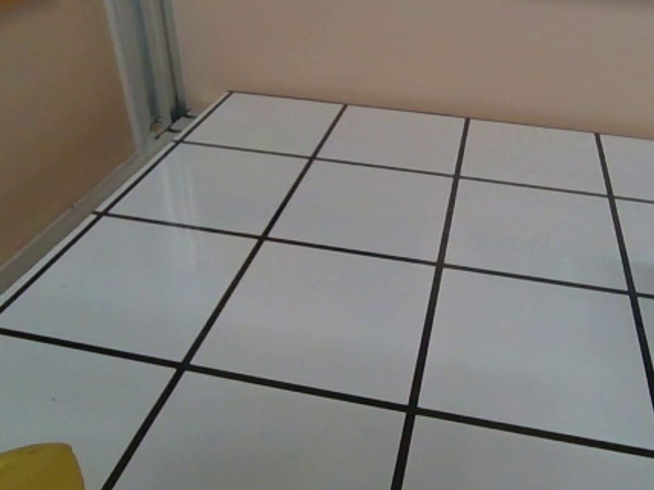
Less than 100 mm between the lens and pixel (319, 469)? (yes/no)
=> no
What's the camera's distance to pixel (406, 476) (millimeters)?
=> 217 mm
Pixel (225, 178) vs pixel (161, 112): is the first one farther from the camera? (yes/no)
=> no
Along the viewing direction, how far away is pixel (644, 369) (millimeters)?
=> 256 mm
